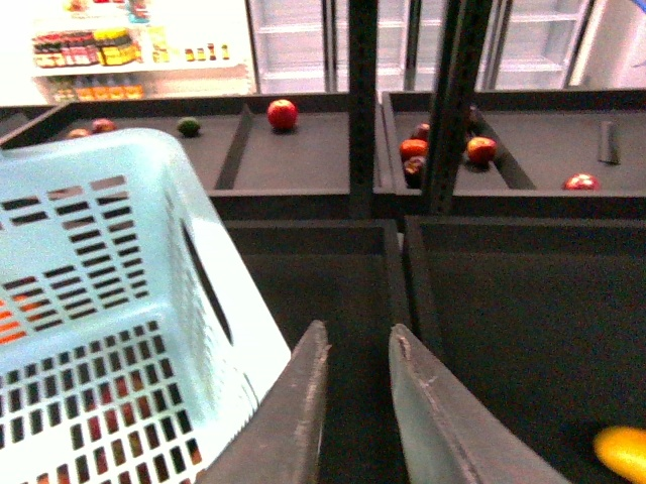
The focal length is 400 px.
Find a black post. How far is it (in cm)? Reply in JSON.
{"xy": [359, 93], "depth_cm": 69.1}
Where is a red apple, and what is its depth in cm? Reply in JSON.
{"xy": [281, 111], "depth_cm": 127.9}
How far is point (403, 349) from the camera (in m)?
0.086
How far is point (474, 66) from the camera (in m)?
0.638
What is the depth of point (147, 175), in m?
0.327
